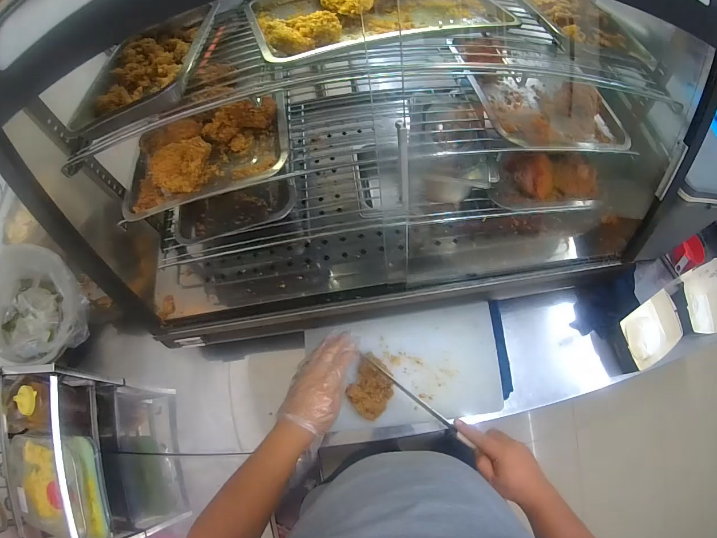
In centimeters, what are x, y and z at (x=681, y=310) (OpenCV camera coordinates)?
(75.1, 7.2, 55.4)

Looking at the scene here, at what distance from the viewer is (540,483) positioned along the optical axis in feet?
1.199

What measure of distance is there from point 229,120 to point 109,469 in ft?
2.557

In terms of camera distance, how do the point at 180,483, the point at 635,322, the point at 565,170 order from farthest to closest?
the point at 180,483 → the point at 635,322 → the point at 565,170

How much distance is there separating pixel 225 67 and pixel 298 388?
0.459m

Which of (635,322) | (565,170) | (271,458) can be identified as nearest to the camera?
(271,458)

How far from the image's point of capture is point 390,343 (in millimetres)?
627

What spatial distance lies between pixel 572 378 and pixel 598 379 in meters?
0.065

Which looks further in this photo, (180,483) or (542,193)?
(180,483)

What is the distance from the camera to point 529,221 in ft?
1.872

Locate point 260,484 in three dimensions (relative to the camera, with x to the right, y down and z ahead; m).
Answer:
(-0.124, 0.267, 0.370)

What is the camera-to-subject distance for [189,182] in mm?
428

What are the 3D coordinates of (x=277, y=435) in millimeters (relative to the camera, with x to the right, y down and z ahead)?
(-113, 230, 443)

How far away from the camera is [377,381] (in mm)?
584

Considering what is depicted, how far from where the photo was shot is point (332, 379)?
19.39 inches

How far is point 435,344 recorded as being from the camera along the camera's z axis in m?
0.625

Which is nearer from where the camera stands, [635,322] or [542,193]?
[542,193]

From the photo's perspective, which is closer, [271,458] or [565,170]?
[271,458]

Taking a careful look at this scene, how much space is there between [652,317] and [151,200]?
96.7 centimetres

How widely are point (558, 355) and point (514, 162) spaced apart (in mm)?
384

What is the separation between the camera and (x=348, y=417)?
22.34 inches

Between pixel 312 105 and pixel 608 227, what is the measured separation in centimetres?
64.1

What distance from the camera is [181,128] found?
1.479 feet
